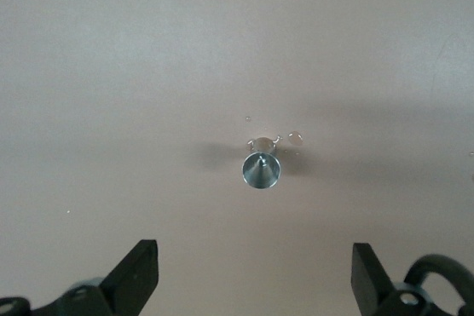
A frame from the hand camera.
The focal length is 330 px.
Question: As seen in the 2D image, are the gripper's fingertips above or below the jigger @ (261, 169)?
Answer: below

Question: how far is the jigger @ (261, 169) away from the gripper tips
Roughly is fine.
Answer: 26 cm

